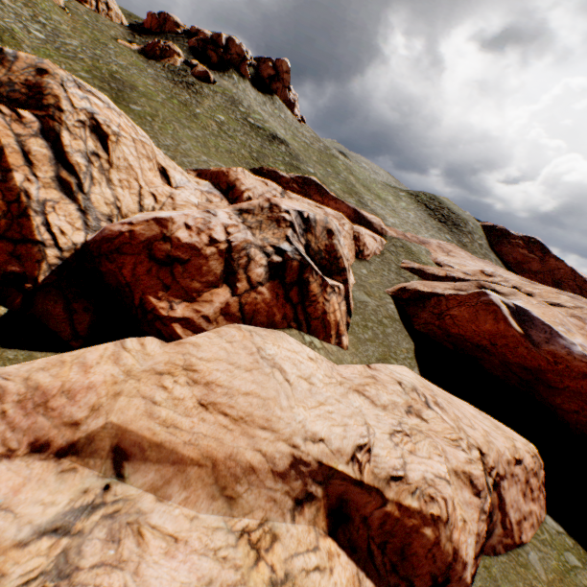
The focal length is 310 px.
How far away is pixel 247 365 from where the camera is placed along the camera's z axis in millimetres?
11969

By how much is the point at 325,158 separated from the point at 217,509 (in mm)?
56232

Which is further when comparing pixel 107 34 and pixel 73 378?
pixel 107 34

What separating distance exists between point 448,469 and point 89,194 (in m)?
20.0

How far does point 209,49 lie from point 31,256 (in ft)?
192

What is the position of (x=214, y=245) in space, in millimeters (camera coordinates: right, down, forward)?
(-3828, -2350, 14869)

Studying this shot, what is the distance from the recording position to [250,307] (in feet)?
48.6

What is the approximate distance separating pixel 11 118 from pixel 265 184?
1728 centimetres

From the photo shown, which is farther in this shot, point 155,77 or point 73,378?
point 155,77

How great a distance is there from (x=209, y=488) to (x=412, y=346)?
18.4 meters

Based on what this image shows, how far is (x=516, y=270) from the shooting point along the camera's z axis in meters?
59.0

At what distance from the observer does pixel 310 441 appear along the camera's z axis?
10.4 metres

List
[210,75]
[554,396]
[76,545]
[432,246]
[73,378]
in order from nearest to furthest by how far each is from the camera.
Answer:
[76,545] < [73,378] < [554,396] < [432,246] < [210,75]

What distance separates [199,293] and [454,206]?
68.5 metres

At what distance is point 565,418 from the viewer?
2236 cm

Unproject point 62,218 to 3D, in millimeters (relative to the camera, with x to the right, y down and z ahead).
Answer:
(-10274, -3360, 13682)

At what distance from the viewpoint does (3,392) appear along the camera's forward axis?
9.13 m

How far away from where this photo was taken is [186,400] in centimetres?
1024

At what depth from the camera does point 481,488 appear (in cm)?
1174

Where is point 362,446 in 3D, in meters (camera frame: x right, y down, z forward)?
(2.37, 5.29, 10.57)

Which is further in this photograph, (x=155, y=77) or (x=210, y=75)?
(x=210, y=75)

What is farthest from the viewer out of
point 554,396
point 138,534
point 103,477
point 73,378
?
point 554,396

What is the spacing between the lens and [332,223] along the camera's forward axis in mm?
20378
